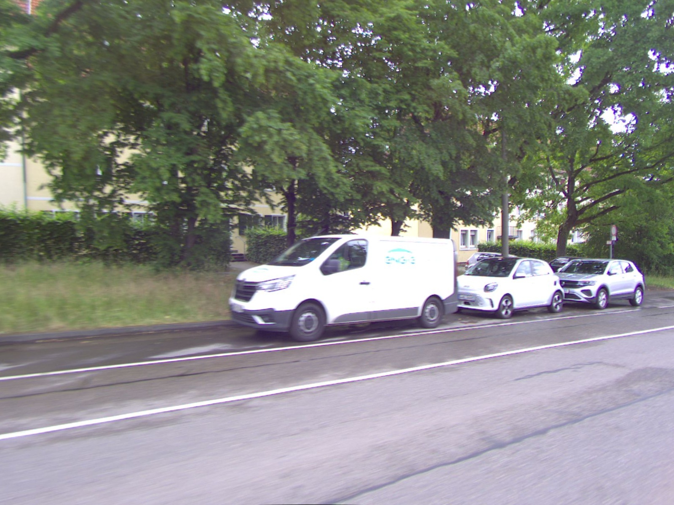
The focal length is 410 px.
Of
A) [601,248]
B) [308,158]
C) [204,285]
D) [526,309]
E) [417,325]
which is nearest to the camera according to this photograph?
[417,325]

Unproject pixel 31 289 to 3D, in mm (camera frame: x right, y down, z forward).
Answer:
(-6461, 748, 8421)

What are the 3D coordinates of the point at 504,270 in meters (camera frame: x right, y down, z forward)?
(4.45, 0.47, 11.38)

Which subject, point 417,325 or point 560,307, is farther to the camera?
point 560,307

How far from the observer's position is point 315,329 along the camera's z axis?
7.48 metres

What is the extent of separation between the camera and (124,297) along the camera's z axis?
8950mm

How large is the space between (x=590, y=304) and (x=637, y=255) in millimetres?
20231

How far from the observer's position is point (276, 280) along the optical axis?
7.12 metres

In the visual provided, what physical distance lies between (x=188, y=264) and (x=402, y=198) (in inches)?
277

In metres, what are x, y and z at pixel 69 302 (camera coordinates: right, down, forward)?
(-5.48, 0.98, 8.20)

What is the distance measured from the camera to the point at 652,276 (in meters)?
24.8

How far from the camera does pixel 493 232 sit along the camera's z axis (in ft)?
132

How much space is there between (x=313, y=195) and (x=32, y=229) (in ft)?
35.1

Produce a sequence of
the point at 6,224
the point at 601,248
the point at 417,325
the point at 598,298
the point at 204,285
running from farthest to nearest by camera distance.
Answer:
the point at 601,248 > the point at 6,224 > the point at 598,298 > the point at 204,285 > the point at 417,325

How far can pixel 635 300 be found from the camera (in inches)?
595

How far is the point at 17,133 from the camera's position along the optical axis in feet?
34.1

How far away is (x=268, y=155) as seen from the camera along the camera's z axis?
27.7 feet

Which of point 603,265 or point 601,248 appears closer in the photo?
point 603,265

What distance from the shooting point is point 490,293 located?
35.2 ft

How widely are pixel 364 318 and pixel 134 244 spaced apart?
12923 mm

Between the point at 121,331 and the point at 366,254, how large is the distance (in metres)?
4.86

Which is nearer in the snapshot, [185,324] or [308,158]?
[185,324]

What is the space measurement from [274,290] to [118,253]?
41.7 ft
